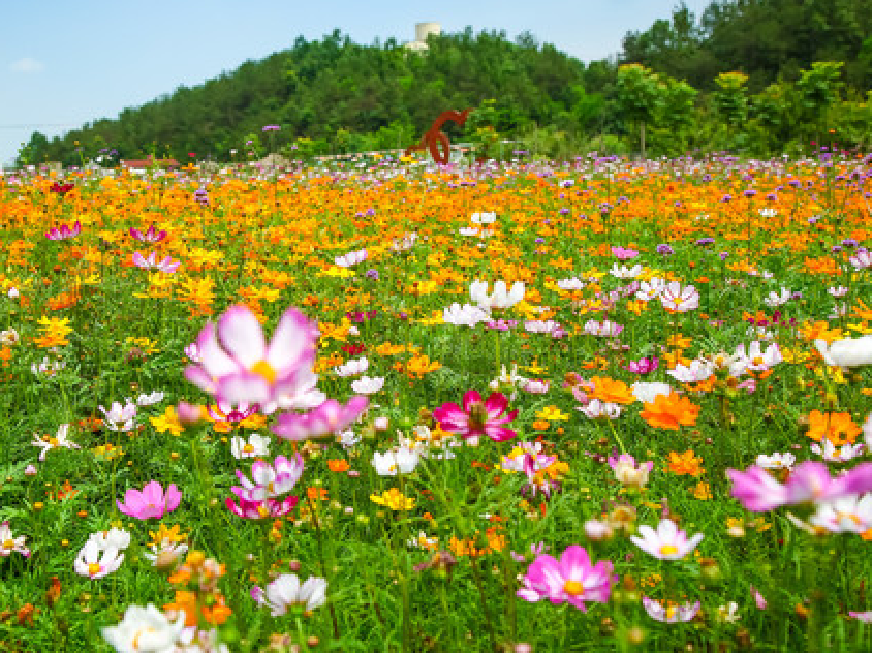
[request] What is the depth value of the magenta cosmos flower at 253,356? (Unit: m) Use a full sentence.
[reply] The distance from the camera to the magenta cosmos flower at 253,356 is 0.503 m.
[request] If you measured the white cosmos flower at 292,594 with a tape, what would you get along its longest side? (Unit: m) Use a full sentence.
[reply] The longest measurement of the white cosmos flower at 292,594 is around 0.058 m.
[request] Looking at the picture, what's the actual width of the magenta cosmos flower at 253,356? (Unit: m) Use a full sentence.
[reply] Width-wise, the magenta cosmos flower at 253,356 comes in at 0.084 m.
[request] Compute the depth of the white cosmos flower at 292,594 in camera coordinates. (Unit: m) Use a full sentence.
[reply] Relative to the camera, the white cosmos flower at 292,594 sits at a depth of 0.596 m.
